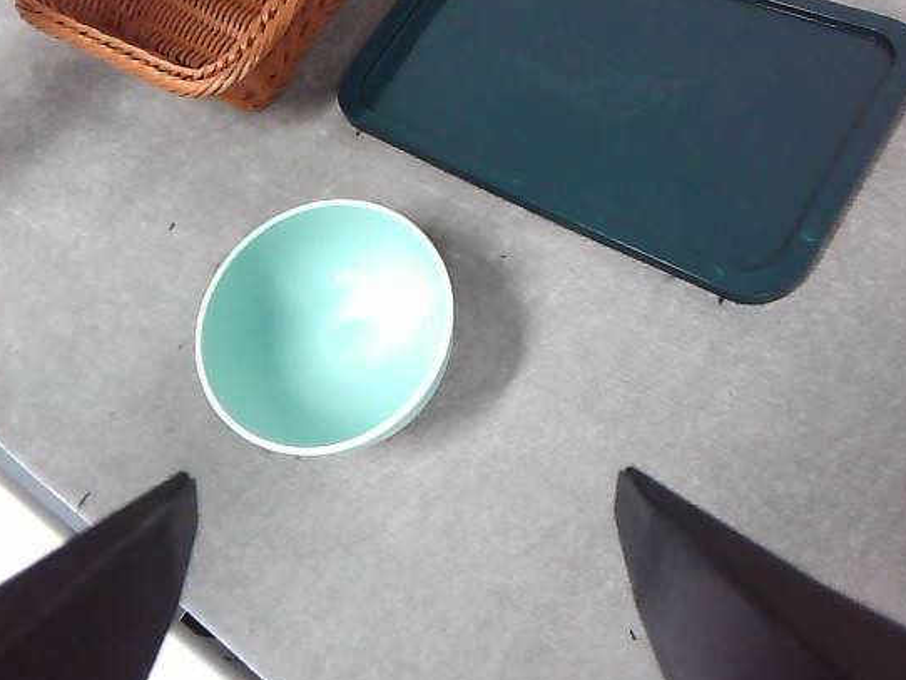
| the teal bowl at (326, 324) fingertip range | 26.8 cm. |
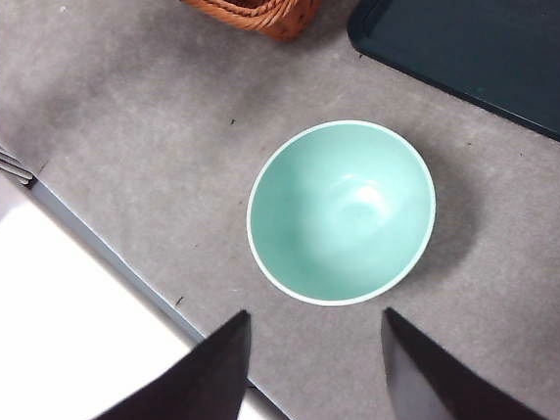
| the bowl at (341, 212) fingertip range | 20.9 cm. |
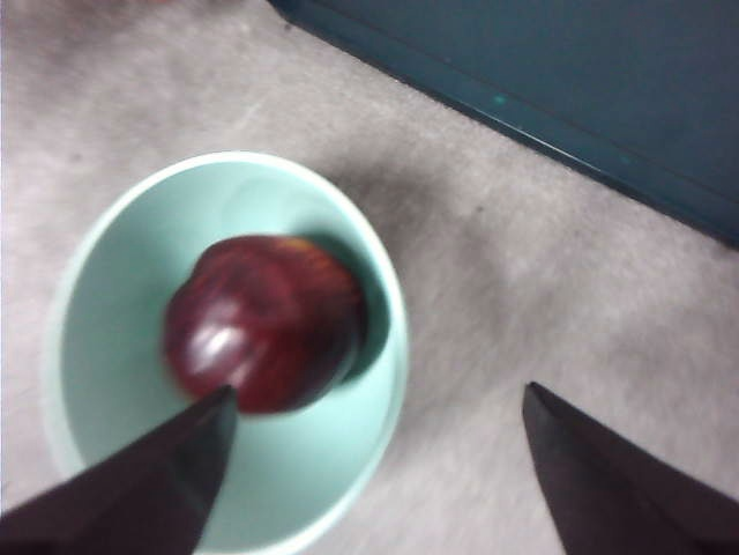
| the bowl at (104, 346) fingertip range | 12.0 cm. |
